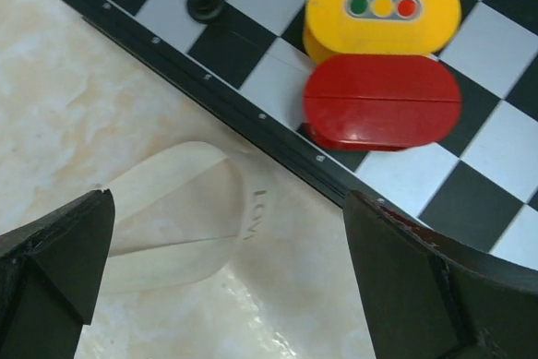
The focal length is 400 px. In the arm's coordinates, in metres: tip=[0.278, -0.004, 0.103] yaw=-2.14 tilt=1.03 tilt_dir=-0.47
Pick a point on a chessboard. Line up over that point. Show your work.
Chessboard: at (513, 185)
Where the gripper would land: (251, 200)
Error right in the image ≈ 0.129 m
Error up in the image ≈ 0.006 m
Image right, in the arm's axes = (cos(yaw), sin(yaw)) = (cos(-2.14), sin(-2.14)) = (-0.539, -0.842)
Image up, in the arm's axes = (-sin(yaw), cos(yaw)) = (0.842, -0.539)
Move = error right × image right + error up × image up = 0.129 × (-0.539, -0.842) + 0.006 × (0.842, -0.539) = (-0.064, -0.112) m
Goal = tip + move = (0.278, -0.004) + (-0.064, -0.112) = (0.214, -0.116) m
Distance to move = √((-0.064)² + (-0.112)²) = 0.129 m
Lined up already (within 0.02 m)? 0.129 ≥ 0.02, so no
